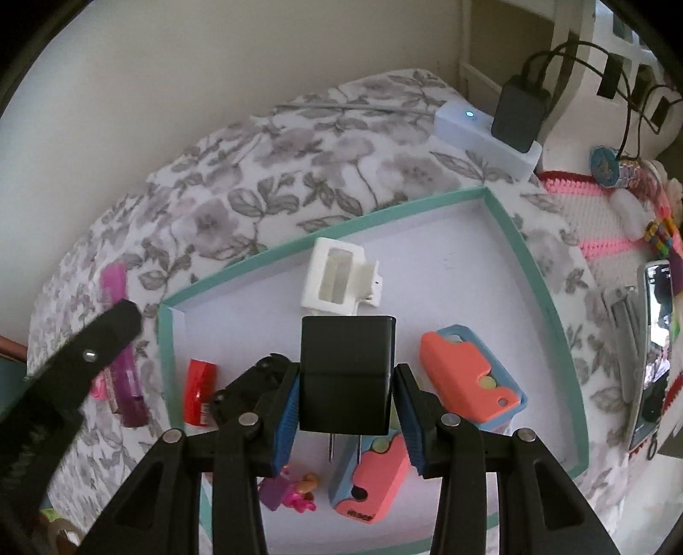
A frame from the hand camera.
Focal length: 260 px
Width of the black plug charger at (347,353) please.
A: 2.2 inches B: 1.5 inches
B
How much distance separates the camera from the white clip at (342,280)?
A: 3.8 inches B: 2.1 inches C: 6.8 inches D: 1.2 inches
C
